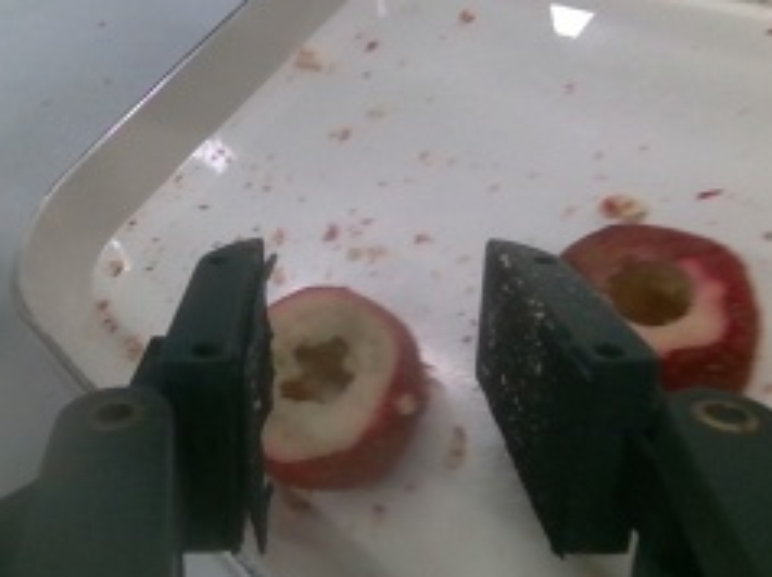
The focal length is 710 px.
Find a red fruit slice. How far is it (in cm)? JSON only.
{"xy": [669, 278], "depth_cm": 9.9}
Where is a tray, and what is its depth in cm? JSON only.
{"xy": [526, 50], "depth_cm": 15.7}
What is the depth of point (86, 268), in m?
0.17
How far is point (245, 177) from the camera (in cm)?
16.7
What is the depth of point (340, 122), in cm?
16.6
